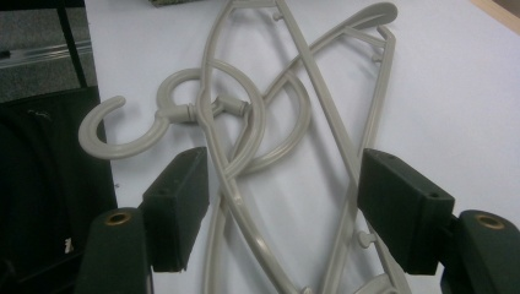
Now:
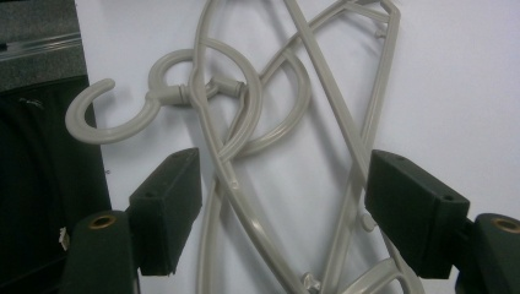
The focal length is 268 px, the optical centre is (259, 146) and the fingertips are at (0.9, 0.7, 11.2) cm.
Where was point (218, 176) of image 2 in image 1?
[223, 192]
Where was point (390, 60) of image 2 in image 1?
[386, 82]
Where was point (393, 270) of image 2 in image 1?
[386, 285]
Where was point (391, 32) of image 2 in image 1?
[387, 56]
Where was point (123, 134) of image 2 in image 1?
[132, 150]
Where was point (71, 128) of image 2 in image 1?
[84, 143]
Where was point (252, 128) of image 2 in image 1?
[255, 146]
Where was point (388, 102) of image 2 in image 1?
[383, 123]
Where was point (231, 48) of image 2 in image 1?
[235, 69]
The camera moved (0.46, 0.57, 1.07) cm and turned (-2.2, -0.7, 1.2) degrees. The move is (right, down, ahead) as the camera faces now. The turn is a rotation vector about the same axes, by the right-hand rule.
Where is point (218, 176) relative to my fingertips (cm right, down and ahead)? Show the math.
Match in image 1: (223, 192)
Lens distortion: small
With the camera's turn undone = (223, 192) rotated by (2.2, 0.7, -1.2) degrees = (227, 182)
Parallax in x = 227 - 218 = 9 px, too small to triangulate
Estimated depth ≈ 17.4 cm
Right of the camera = (x - centre x) · depth / focal length = (218 - 259) · 17.4 / 268 = -2.7 cm
Down from the camera = (y - centre y) · depth / focal length = (176 - 146) · 17.4 / 268 = 1.9 cm
From the fingertips = (right, down, depth) - fingertips = (-2.7, 1.9, 17.4) - (0.9, 0.7, 11.2) = (-3.6, 1.2, 6.2) cm
Between the fingers? no
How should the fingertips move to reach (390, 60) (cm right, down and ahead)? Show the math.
Match in image 1: (386, 82)
Lens distortion: small
With the camera's turn undone = (386, 82) rotated by (2.2, 0.7, -1.2) degrees = (390, 68)
Parallax in y = 68 - 60 = 8 px, too small to triangulate
Estimated depth ≈ 24.7 cm
Right of the camera = (x - centre x) · depth / focal length = (390 - 259) · 24.7 / 268 = 12.1 cm
Down from the camera = (y - centre y) · depth / focal length = (60 - 146) · 24.7 / 268 = -7.9 cm
From the fingertips = (right, down, depth) - fingertips = (12.1, -7.9, 24.7) - (0.9, 0.7, 11.2) = (11.2, -8.6, 13.5) cm
Between the fingers? no
